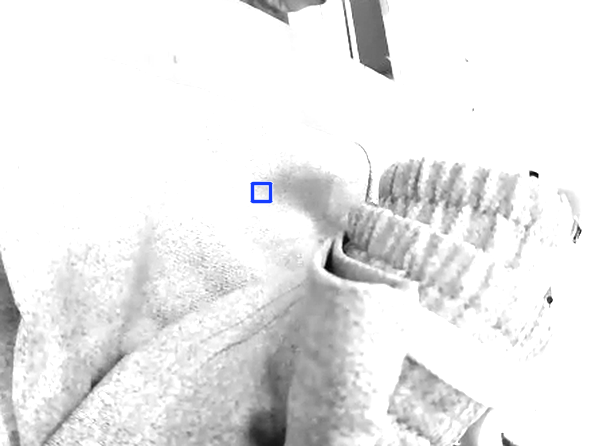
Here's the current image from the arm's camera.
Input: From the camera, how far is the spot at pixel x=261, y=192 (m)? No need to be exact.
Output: 0.23 m
